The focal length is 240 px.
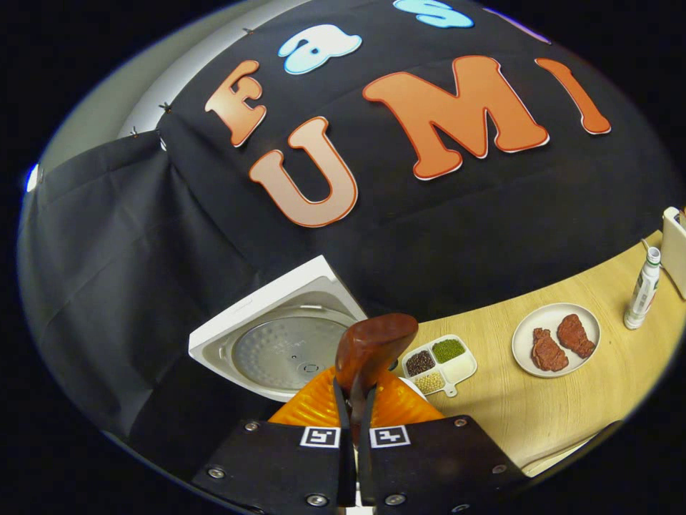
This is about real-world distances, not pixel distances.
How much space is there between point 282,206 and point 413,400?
26.66 inches

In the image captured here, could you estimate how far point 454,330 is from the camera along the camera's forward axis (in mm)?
530

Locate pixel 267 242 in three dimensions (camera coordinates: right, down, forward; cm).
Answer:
(-27.0, -6.3, 78.9)

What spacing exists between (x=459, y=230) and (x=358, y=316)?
0.435 m

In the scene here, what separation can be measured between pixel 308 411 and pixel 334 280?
0.465 ft

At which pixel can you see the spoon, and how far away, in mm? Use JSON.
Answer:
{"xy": [374, 342], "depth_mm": 87}

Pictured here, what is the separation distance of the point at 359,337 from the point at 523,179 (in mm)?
572

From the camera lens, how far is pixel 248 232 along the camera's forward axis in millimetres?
785

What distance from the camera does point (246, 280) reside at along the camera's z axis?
81.0cm

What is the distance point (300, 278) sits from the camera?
21.8 cm

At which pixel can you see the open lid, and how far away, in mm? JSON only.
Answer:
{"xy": [281, 336], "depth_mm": 238}

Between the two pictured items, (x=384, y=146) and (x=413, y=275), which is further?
(x=413, y=275)

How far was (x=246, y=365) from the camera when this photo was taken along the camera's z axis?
0.803ft

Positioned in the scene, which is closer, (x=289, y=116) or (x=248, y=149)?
(x=289, y=116)

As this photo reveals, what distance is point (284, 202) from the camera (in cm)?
66.1

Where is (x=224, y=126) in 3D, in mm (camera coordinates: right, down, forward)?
(-397, -490, 558)

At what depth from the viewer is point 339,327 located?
239mm

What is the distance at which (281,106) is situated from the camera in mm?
477

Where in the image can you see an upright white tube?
(641, 290)

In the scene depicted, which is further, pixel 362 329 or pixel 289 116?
pixel 289 116
